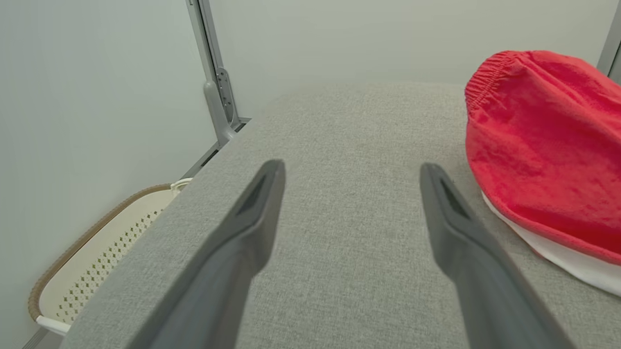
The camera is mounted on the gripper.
1. What distance is the spot at column 551, row 246 from the camera at? Reply in plain English.
From where the picture was taken, the spot at column 551, row 246 is about 22.5 centimetres away.
2. how far between the spot at column 569, row 1 and the spot at column 315, row 87
Reply in plain English.
A string stretched from the spot at column 569, row 1 to the spot at column 315, row 87 would measure 59.6 centimetres.
3. Is the spot at column 315, row 87 or is the spot at column 577, row 145 the farther one from the camera? Reply in plain English.
Looking at the spot at column 315, row 87 and the spot at column 577, row 145, the one further back is the spot at column 315, row 87.
4. Estimate how far from the lens the spot at column 541, row 273 is. Reply in plain English.
As far as I can tell, the spot at column 541, row 273 is 21.6 centimetres from the camera.
5. As seen in the photo, which lies farther from the camera: the spot at column 569, row 1 or the spot at column 577, row 113? Reply in plain English.
Looking at the spot at column 569, row 1 and the spot at column 577, row 113, the one further back is the spot at column 569, row 1.
6. Judging from the image, how far is the spot at column 149, row 87 from the spot at column 577, row 145? Reply in plain English.
In the real scene, the spot at column 149, row 87 and the spot at column 577, row 145 are separated by 71.5 centimetres, point to point.
7. Is the spot at column 149, row 87 in excess of 30 centimetres from the lens? (yes/no)
Yes
